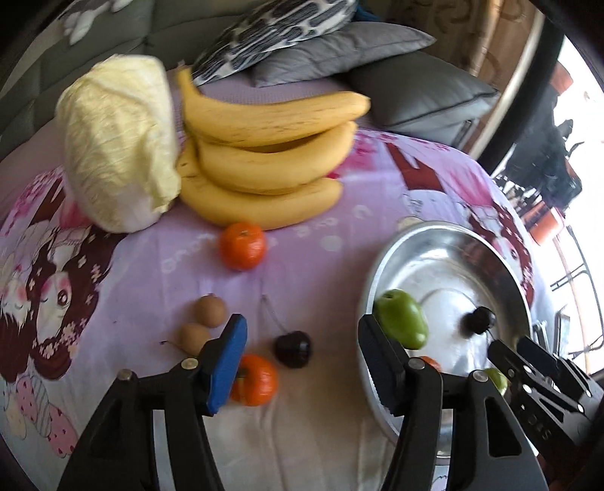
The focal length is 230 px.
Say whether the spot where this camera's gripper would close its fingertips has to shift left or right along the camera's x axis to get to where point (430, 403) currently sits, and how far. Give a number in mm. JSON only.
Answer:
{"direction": "right", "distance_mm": 39}

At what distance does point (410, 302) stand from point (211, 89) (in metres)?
0.505

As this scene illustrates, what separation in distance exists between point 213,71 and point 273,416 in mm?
567

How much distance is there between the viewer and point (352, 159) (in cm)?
29.1

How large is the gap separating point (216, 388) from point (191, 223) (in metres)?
0.181

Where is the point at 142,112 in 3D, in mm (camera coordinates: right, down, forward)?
(-102, -95, 100)

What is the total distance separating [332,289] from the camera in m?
0.194

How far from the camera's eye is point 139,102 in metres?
0.093

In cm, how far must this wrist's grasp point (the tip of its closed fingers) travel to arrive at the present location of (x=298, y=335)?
3.4

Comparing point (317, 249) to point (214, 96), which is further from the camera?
point (214, 96)

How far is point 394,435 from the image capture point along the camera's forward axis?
0.373 ft

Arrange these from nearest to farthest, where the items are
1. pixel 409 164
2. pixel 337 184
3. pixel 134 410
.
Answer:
pixel 134 410
pixel 337 184
pixel 409 164

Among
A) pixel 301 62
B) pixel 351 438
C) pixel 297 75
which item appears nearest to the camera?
pixel 351 438

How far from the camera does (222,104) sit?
0.144 m

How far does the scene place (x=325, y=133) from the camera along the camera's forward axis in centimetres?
20.2

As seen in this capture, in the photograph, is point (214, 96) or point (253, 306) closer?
point (253, 306)

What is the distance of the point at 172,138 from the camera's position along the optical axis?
0.482 ft

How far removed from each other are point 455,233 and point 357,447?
225mm

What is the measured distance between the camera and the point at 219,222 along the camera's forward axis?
0.199 m

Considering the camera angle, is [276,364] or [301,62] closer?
[276,364]

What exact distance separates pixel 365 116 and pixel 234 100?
10.04 inches

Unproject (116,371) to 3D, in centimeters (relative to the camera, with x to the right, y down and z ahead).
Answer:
(-15.5, 9.4, 13.2)

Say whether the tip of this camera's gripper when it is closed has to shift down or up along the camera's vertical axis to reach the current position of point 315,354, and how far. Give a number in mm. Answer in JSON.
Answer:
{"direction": "down", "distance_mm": 37}

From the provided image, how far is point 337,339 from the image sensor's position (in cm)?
17.4

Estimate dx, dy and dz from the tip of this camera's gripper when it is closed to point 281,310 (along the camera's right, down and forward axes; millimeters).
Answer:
(-15, 5, 50)

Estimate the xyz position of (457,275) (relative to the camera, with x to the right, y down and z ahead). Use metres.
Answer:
(0.176, 0.017, 0.217)

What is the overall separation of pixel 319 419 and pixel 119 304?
194 mm
